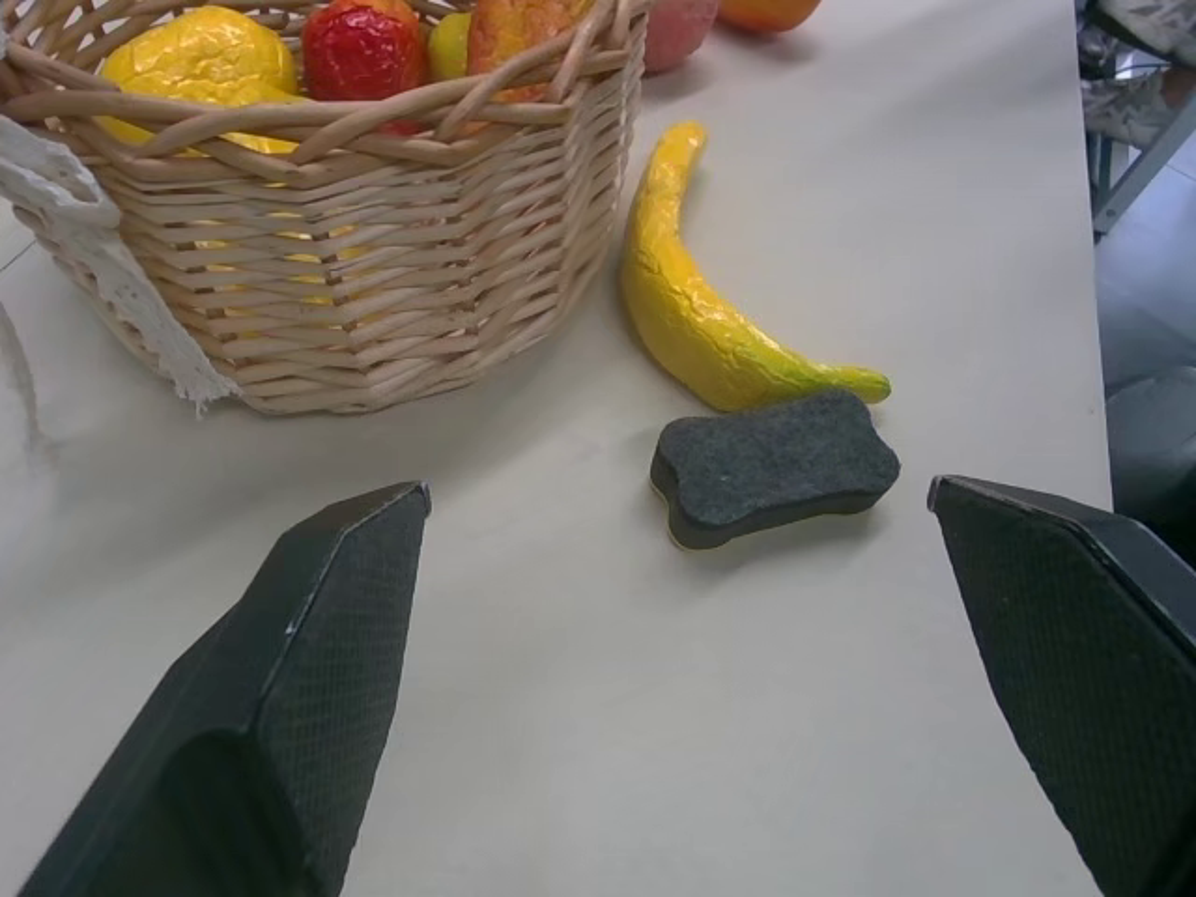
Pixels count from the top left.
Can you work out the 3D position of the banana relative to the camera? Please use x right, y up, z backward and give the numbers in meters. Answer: (0.033, 0.037, -0.241)
